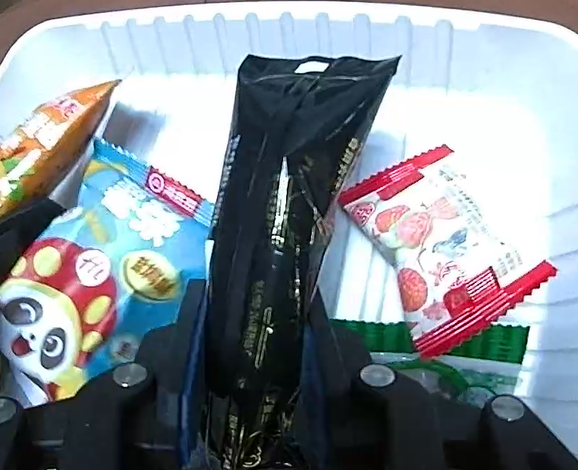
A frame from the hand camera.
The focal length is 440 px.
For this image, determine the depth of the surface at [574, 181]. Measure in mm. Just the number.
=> 121
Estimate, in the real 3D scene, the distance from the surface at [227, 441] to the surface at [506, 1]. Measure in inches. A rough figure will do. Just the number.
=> 8
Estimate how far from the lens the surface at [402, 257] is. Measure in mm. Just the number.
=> 130
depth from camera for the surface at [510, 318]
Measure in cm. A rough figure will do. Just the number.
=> 12
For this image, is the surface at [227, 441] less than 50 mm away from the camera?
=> Nope
